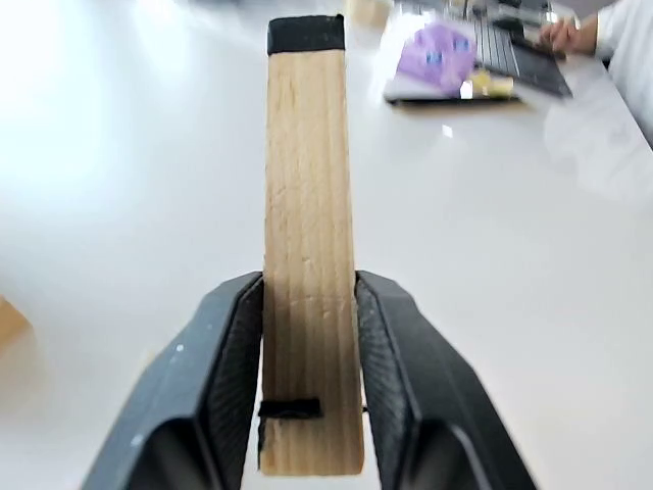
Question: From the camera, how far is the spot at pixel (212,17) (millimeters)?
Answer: 556 millimeters

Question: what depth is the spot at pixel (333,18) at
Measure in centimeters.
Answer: 12.1 centimeters

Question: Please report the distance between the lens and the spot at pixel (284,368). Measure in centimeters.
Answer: 9.3 centimeters

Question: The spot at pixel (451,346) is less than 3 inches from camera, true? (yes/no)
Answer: yes

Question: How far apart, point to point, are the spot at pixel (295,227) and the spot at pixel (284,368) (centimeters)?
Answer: 4.5 centimeters

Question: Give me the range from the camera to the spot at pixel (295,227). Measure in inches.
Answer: 4.1 inches

